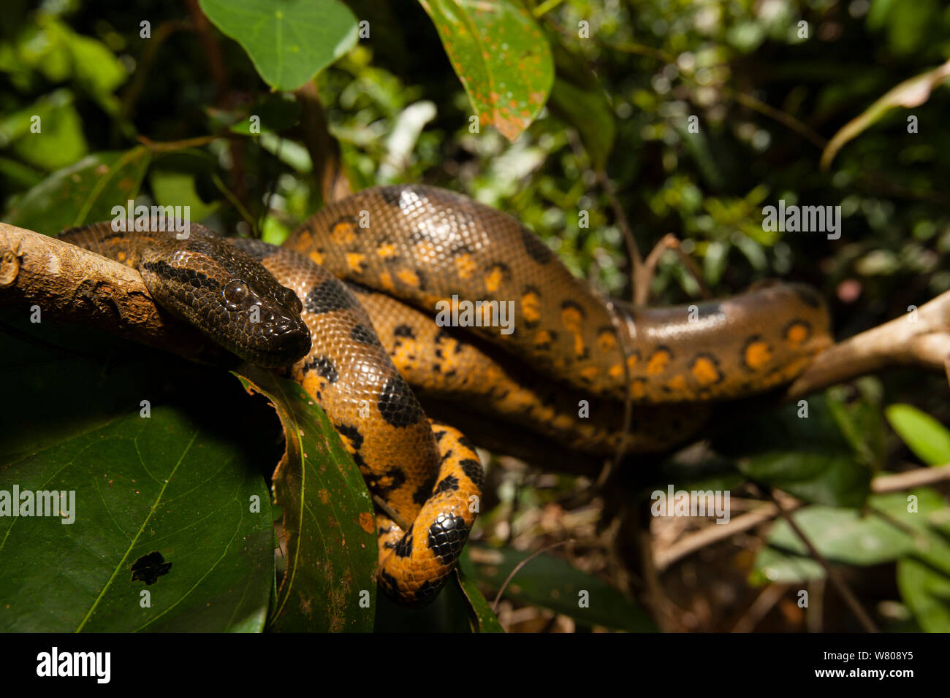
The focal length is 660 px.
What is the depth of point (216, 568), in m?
0.23
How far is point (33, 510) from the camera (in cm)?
23.5
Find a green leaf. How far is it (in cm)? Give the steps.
Position in the image: (319, 520)
Edges: (294, 382), (340, 630)
Size in the image = sqrt((340 - 294)^2 + (630 - 382)^2) = 252 px
Real size: about 9.0 cm
Depth = focal length * real size / size in the image = 660 * 9.0 / 252 = 23.6 cm
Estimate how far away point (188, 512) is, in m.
0.25
